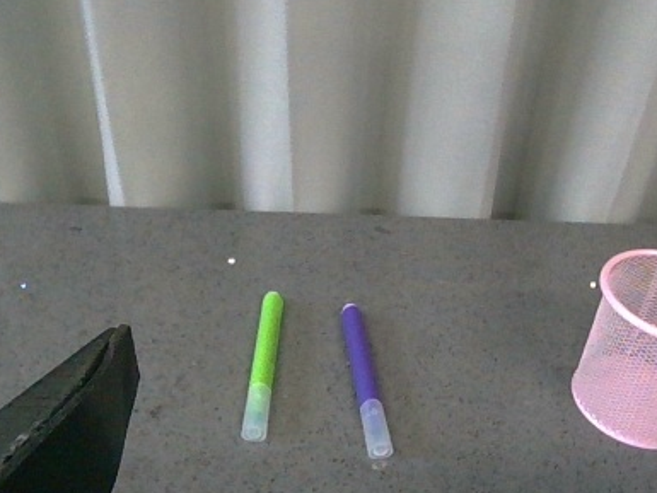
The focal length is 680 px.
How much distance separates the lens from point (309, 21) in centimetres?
54.4

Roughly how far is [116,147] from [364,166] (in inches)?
9.02

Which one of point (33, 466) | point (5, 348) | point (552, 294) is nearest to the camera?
point (33, 466)

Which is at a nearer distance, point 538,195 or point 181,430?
point 181,430

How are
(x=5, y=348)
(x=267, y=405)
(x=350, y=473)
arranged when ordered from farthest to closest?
1. (x=5, y=348)
2. (x=267, y=405)
3. (x=350, y=473)

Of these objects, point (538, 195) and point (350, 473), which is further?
point (538, 195)

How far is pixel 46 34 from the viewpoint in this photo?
1.957 feet

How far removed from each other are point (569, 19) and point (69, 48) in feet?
1.45

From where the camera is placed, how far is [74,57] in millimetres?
600

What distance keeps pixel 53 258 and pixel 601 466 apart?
1.482 feet

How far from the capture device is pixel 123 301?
539 mm

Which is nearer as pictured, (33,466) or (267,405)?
(33,466)

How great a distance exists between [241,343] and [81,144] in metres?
0.29

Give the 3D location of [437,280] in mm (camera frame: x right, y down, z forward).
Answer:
(92, 28, 574)

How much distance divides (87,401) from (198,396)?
0.39 meters

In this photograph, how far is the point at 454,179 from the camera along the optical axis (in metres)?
0.64

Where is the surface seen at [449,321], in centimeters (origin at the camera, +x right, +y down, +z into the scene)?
(9.4, 5.8, 53.0)

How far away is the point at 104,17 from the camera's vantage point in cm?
54.1

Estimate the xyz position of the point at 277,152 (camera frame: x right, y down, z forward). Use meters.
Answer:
(-0.046, -0.086, 0.619)

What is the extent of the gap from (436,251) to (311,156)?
0.467 feet

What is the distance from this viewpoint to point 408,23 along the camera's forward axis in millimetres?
573

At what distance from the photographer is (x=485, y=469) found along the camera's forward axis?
1.366 ft

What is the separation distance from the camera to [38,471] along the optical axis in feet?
0.25
